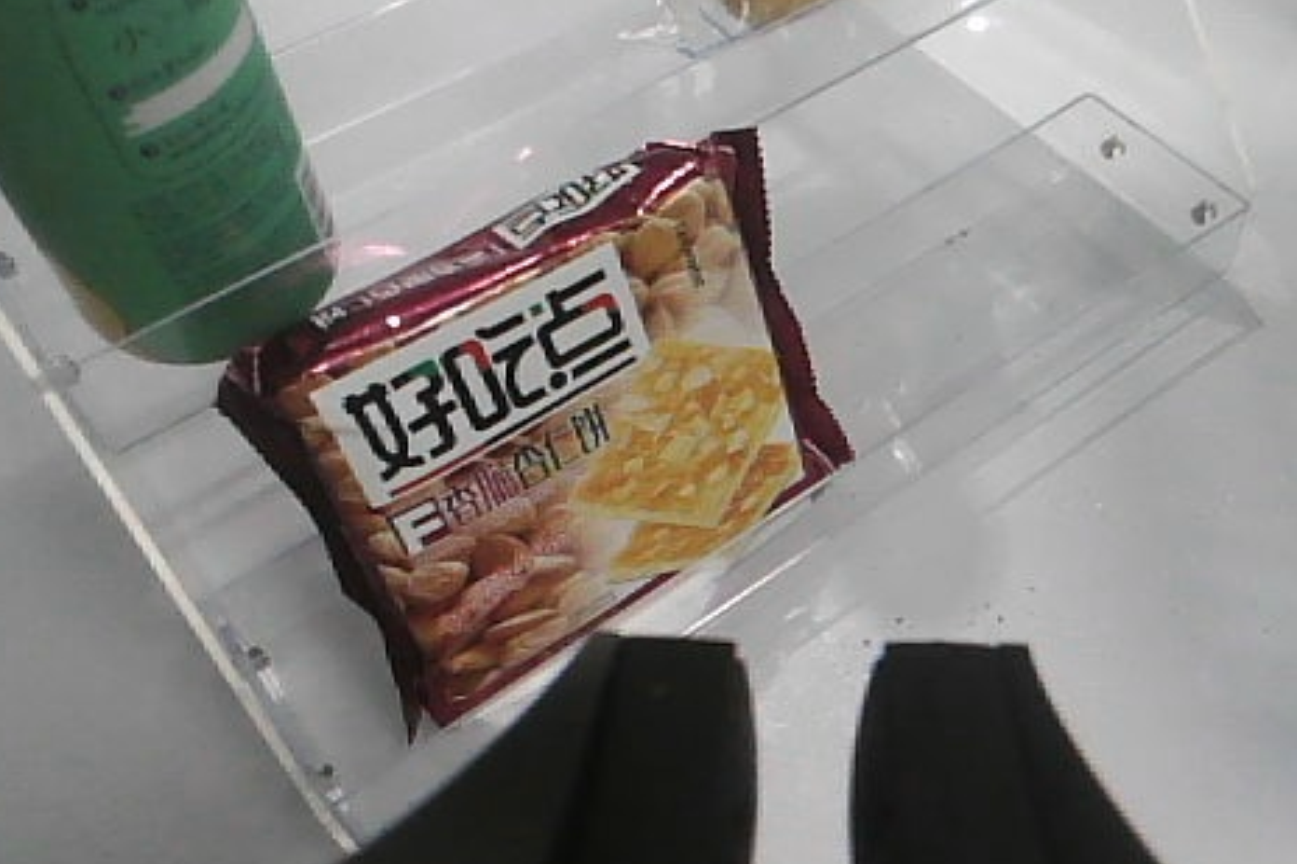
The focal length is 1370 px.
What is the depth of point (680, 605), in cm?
40.9
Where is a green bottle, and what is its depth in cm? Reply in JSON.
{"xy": [93, 54], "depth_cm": 27.1}
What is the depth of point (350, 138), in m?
0.540
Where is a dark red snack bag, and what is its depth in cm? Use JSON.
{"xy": [535, 423], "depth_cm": 33.7}
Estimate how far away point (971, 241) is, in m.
0.503
